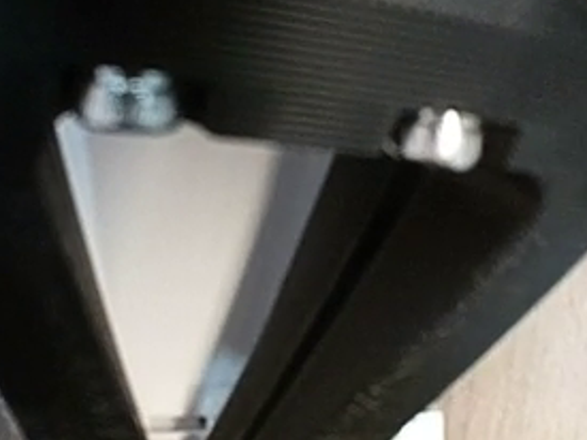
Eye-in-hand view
Q1. How far does point (156, 389) lie from the point of view of this shot?
A. 13 inches
B. 2 inches
C. 7 inches
D. 4 inches
A1. D

Q2. What's the depth of point (489, 434) in this frame?
A. 1 inch
B. 4 inches
C. 3 inches
D. 2 inches
A2. B

Q3. How far is point (20, 327) from me, looking through this camera?
A. 2 inches
B. 7 inches
C. 4 inches
D. 3 inches
A3. A

Q4. Between point (308, 184) and point (438, 233), which is at greater depth?
A. point (308, 184)
B. point (438, 233)
A4. A

Q5. Quick one: depth of point (500, 218)?
A. 4 inches
B. 9 inches
C. 6 inches
D. 2 inches
A5. D

Q6. What's the spatial distance between point (156, 389) and point (438, 233)?
A. 1 inch
B. 2 inches
A6. B

Q7. Give me the direct distance from point (308, 184) to point (489, 434).
A. 2 inches
B. 1 inch
A7. A

